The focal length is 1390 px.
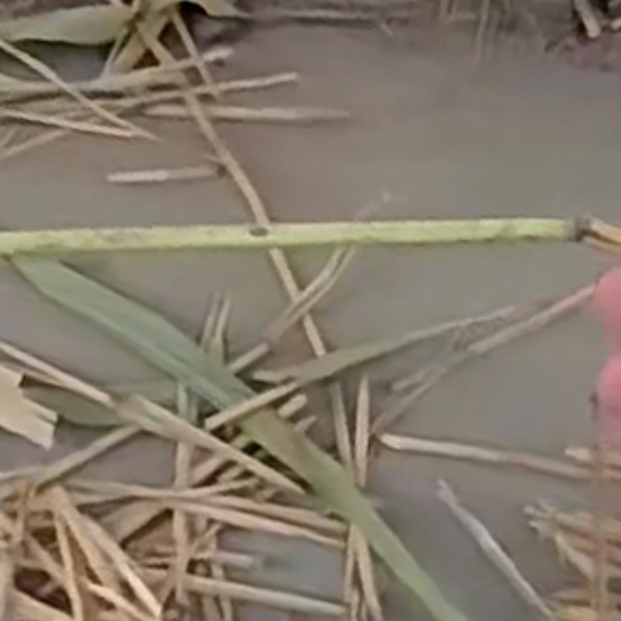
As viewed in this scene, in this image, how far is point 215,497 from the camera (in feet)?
2.79

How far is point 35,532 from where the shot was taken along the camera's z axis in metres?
0.83

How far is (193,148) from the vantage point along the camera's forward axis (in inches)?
37.33

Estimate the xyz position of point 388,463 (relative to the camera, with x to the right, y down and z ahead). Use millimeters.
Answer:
(49, 95, 887)

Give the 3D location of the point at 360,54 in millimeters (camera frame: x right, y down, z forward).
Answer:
(37, -185, 998)

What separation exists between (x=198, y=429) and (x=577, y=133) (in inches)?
13.79

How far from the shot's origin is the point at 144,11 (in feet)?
3.22

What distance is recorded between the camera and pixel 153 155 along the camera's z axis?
947 mm

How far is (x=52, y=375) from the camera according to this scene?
2.846 feet

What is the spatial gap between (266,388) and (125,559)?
0.450 feet

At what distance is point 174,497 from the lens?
2.775 feet

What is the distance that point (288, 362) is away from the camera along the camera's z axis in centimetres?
88.8

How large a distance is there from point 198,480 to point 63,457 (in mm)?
83

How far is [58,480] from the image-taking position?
837mm

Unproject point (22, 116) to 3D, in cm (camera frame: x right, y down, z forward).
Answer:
(-19.9, -13.3, 95.0)

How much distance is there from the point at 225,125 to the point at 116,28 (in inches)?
4.32

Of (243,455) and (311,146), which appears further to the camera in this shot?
(311,146)

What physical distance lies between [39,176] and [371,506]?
1.047 ft

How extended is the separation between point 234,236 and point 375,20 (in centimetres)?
68.7
